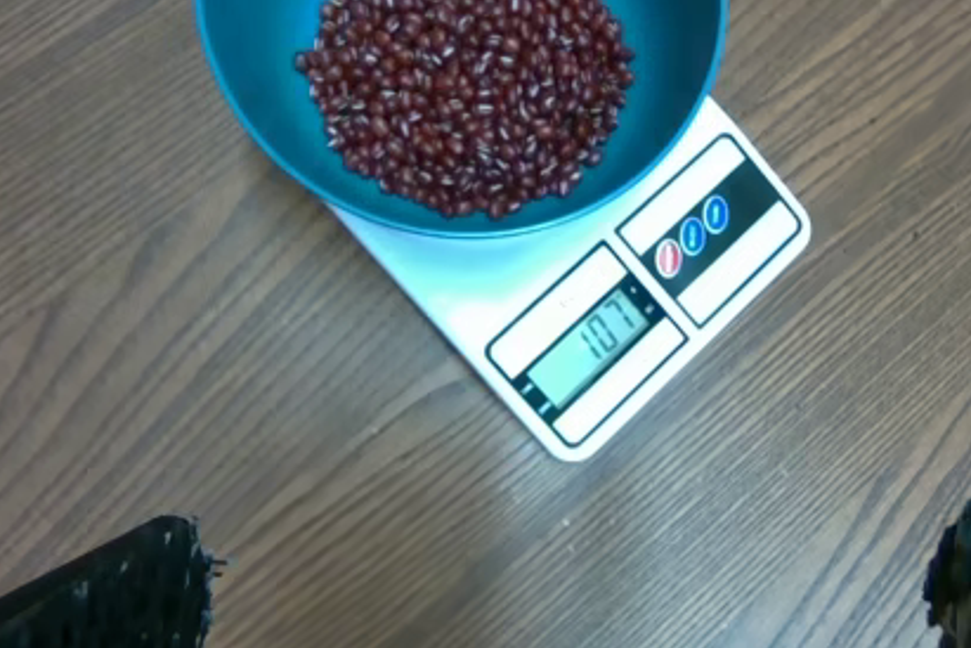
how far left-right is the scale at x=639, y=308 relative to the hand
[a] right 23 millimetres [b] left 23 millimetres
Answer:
a
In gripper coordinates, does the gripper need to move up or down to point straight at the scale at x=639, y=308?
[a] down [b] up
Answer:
a
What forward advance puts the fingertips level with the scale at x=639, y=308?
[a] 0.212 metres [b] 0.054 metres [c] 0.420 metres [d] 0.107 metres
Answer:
a
